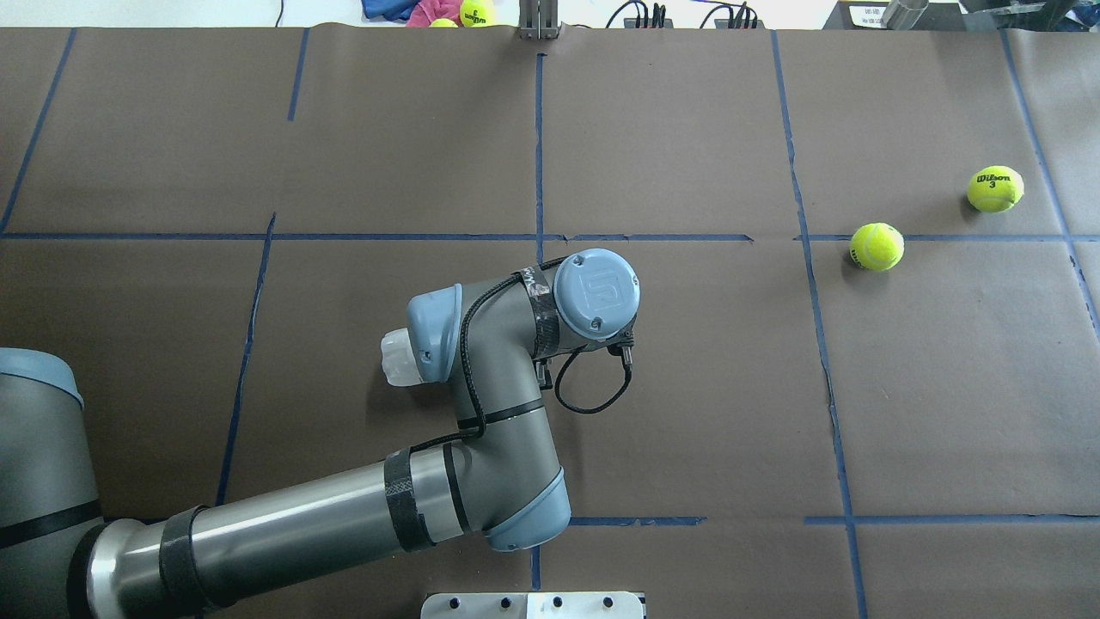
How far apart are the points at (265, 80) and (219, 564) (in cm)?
81.9
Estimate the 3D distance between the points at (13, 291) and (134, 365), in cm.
22.5
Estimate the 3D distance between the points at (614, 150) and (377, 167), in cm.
37.3
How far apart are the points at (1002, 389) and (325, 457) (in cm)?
91.6
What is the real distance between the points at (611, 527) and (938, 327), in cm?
54.5
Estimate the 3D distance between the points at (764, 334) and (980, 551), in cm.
36.9
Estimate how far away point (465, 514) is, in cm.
47.3
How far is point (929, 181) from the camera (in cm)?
93.8
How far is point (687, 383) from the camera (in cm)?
82.1
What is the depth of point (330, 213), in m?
0.904
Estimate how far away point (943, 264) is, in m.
0.890
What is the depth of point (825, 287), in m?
0.870
